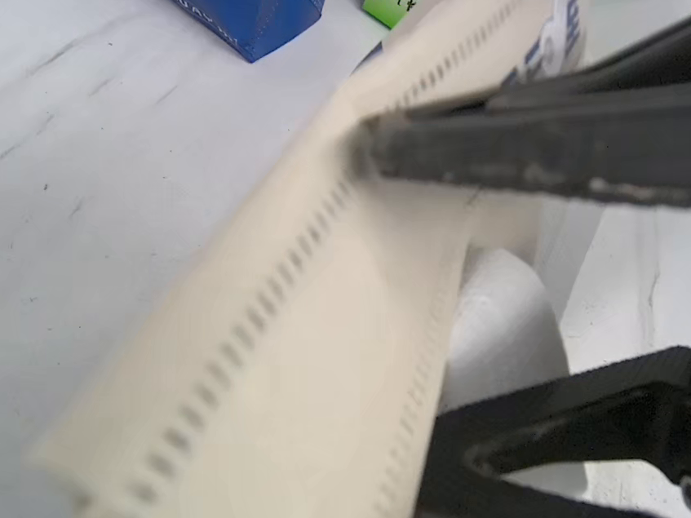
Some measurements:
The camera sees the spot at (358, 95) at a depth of eight centimetres.
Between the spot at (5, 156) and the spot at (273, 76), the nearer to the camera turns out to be the spot at (5, 156).
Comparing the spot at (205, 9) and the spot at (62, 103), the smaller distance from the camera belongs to the spot at (62, 103).
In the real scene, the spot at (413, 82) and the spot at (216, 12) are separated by forty centimetres, point to point.
